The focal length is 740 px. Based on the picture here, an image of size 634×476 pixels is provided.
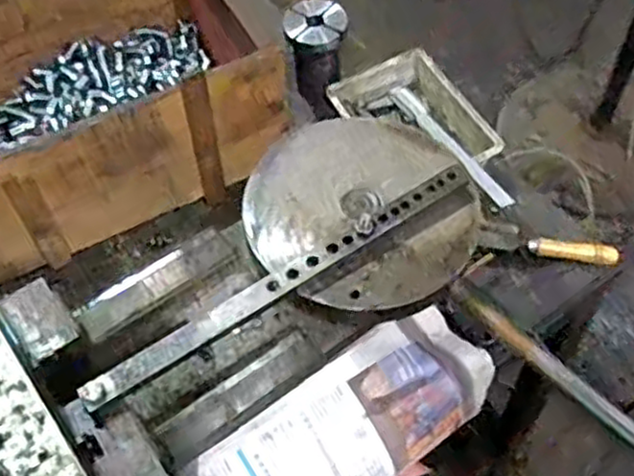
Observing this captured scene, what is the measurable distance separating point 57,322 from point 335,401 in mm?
230

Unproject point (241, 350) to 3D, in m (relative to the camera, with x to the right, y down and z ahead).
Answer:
(-0.059, 0.088, 0.577)

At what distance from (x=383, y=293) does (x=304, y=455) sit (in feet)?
0.517

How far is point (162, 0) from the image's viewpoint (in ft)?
2.770

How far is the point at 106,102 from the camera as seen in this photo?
0.787 metres

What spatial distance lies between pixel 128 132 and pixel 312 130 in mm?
166

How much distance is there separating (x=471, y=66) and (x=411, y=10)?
263mm

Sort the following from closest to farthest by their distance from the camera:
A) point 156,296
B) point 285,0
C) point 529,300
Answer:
point 156,296 → point 529,300 → point 285,0

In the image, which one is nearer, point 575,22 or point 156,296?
point 156,296

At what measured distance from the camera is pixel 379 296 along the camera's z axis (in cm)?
54.7

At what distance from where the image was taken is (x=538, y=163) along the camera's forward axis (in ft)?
5.532

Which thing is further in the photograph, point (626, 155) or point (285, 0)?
point (626, 155)

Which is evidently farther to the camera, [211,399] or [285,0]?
[285,0]

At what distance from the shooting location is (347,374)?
2.050ft

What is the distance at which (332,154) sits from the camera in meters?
0.625

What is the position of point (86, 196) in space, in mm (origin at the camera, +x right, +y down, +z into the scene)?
(-215, -39, 693)

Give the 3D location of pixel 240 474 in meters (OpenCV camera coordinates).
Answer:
(-0.061, 0.188, 0.588)

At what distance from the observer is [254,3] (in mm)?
1047

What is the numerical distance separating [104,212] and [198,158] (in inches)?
4.12

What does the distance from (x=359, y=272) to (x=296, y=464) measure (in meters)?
0.169

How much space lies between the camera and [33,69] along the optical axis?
819 mm

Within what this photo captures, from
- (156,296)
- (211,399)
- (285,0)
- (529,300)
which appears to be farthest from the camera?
(285,0)

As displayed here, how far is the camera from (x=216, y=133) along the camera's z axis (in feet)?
2.365
